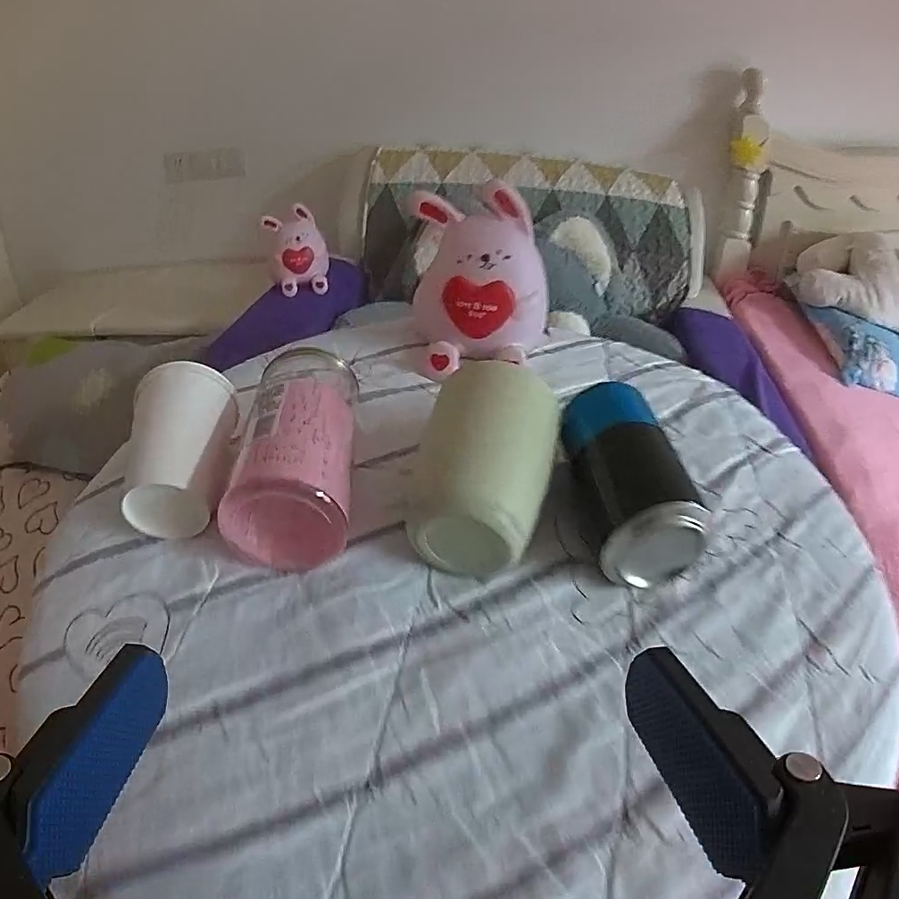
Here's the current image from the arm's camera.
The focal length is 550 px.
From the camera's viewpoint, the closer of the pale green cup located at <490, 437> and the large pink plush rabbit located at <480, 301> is the pale green cup.
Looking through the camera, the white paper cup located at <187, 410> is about 313 mm away.
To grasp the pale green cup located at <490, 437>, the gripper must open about 71 mm.
